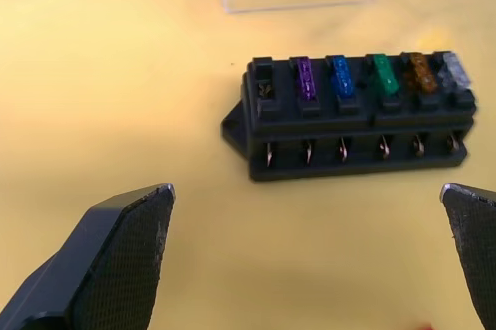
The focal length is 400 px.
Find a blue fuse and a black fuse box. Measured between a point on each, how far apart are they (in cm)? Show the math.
Blue fuse: at (341, 77), depth ≈ 16.3 cm
Black fuse box: at (374, 112), depth ≈ 16.2 cm
Offset across the image ≈ 1.9 cm
Depth offset = 16.3 - 16.2 = 0.1 cm
Straight-line distance = sqrt(offset across the image^2 + depth offset^2) = sqrt(1.9^2 + 0.1^2) = 1.9 cm
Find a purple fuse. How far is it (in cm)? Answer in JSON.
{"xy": [305, 76], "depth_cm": 16.5}
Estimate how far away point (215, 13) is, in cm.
23.3
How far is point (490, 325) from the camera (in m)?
0.083
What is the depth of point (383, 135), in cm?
16.9
